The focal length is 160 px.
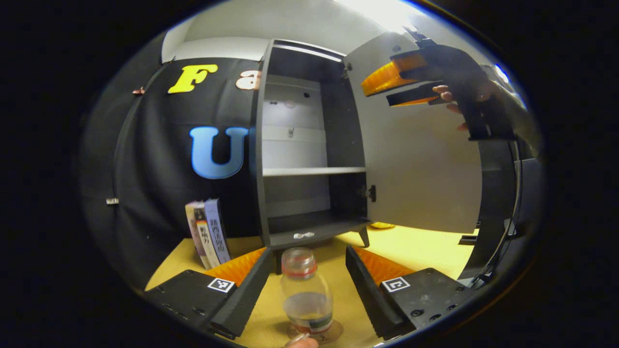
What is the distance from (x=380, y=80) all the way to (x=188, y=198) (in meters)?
0.832

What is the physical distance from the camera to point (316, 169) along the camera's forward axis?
39.6cm

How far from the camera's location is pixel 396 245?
47.4cm

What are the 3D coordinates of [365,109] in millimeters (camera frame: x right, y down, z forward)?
(202, -265, 467)

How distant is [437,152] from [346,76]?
1.684 ft

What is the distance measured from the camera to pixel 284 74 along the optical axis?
64.4 cm

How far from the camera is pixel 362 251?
12.6 centimetres

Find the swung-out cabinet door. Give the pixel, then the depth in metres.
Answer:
[420, 160], 0.313 metres

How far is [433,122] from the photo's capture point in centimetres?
26.4

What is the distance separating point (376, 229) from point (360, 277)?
68.3 centimetres

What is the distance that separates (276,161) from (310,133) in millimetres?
227

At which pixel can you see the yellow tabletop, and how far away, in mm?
(425, 251), 367 mm

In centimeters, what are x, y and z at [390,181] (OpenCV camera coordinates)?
(24.3, 1.4, 40.4)

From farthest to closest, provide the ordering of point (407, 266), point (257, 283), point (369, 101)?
1. point (369, 101)
2. point (407, 266)
3. point (257, 283)

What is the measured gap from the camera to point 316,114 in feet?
2.417

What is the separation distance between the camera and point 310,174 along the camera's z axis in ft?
1.286

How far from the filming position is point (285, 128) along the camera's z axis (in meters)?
0.672

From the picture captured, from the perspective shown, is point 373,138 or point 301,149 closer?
point 373,138

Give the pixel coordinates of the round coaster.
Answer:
[339, 330]

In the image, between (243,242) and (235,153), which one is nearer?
(243,242)
